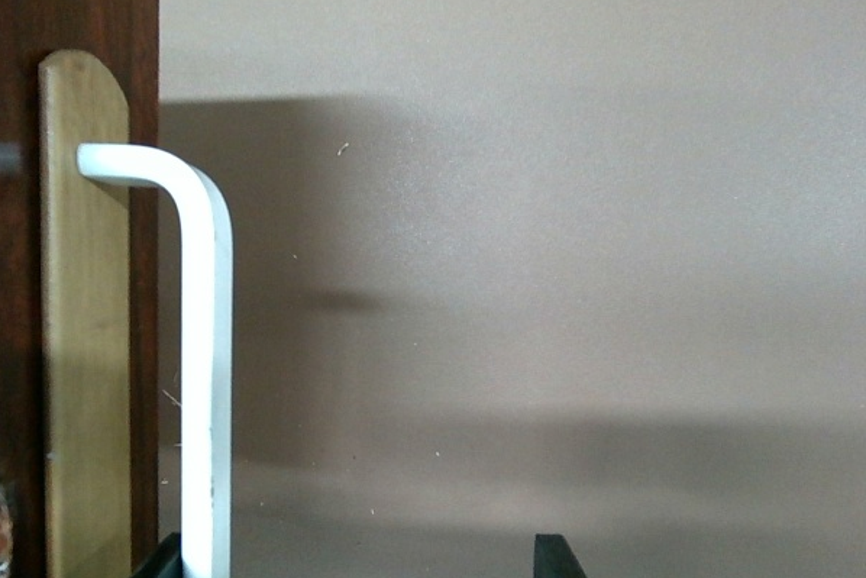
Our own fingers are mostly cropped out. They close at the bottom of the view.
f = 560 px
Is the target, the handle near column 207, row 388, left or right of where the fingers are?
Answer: Left
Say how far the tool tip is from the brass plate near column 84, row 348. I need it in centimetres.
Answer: 9.5 centimetres
